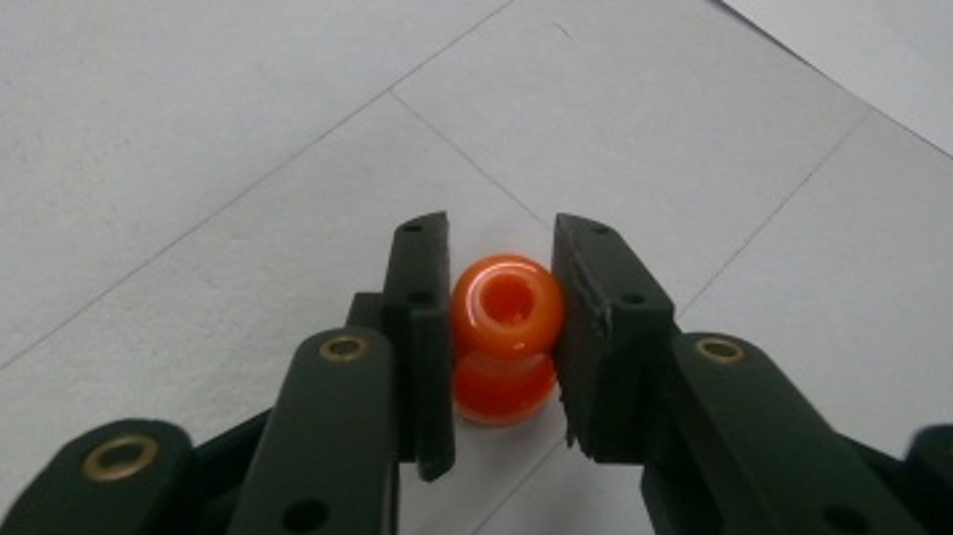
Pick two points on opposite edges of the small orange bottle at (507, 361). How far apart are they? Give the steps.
Actual size ≈ 3.2 cm
Opposite edges: (507, 256), (507, 424)
Size in the image = 424 − 256 = 168 px
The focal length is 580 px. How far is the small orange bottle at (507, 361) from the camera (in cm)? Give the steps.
Distance from the camera = focal length × actual size / size in the image = 580 × 3.2 / 168 = 11.0 cm
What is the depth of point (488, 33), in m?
0.155
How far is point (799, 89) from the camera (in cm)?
15.1
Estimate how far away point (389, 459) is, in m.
0.064
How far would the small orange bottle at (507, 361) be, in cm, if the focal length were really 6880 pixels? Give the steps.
Distance from the camera = focal length × actual size / size in the image = 6880 × 3.2 / 168 = 131.0 cm
